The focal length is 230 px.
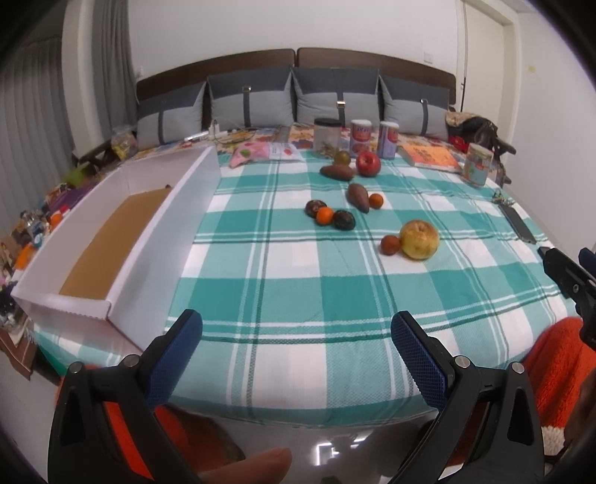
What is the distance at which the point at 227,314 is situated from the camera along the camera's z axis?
0.892 ft

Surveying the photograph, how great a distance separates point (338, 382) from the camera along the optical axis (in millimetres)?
205

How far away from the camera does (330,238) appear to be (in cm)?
37.6

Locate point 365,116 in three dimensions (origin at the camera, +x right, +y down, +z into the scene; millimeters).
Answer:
(456, -842, 1276)

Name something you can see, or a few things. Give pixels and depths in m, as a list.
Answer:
- red apple [368,163]: 0.529 m
- white box [149,238]: 0.234 m
- sweet potato [358,197]: 0.433 m
- yellow apple [420,239]: 0.304 m
- small brown fruit [390,245]: 0.328 m

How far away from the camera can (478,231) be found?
1.252 ft

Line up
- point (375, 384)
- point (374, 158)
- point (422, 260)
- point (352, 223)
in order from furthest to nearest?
point (374, 158)
point (352, 223)
point (422, 260)
point (375, 384)

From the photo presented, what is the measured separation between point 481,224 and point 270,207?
47.9 centimetres

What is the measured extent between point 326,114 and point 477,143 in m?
1.02

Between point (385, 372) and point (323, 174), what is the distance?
1.568ft

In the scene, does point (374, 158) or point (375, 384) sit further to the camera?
point (374, 158)

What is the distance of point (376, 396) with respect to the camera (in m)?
0.19

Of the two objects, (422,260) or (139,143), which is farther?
(139,143)

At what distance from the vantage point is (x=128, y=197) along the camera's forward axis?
0.53 m

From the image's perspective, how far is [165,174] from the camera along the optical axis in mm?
516

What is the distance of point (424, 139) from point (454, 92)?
0.66 metres

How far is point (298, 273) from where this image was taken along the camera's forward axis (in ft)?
1.05

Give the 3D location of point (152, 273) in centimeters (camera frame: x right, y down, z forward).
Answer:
(-17.2, 3.3, 24.0)
